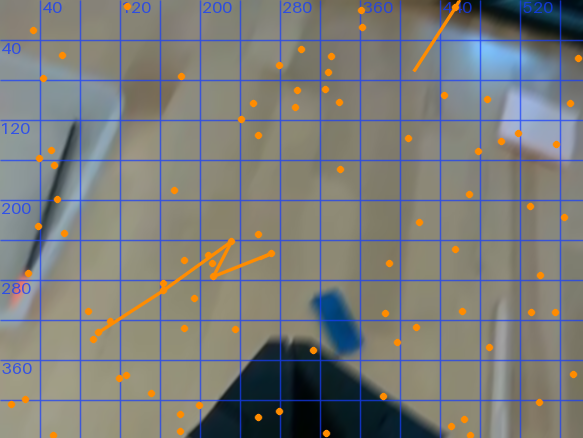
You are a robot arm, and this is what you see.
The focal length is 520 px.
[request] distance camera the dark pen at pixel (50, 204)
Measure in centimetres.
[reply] About 40.0 cm.
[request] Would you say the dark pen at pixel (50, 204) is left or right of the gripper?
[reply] Left.
